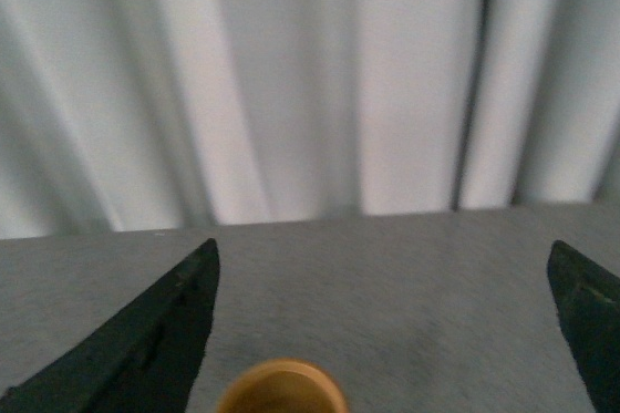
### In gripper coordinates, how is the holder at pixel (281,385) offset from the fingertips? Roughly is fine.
Left 2 inches, down 8 inches, forward 4 inches

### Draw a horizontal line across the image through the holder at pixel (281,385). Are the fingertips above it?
Yes

